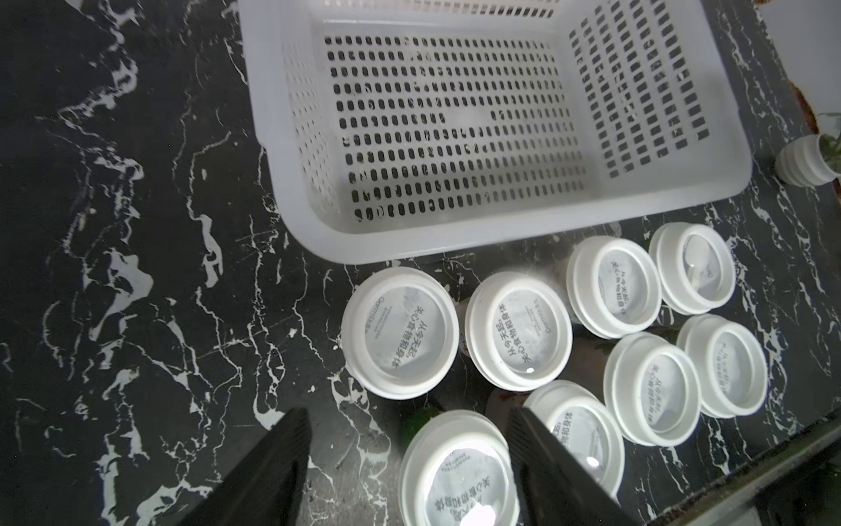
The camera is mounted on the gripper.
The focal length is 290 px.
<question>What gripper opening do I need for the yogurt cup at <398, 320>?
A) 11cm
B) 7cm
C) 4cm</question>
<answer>B) 7cm</answer>
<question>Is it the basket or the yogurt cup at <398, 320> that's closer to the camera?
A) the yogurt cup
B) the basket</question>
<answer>A) the yogurt cup</answer>
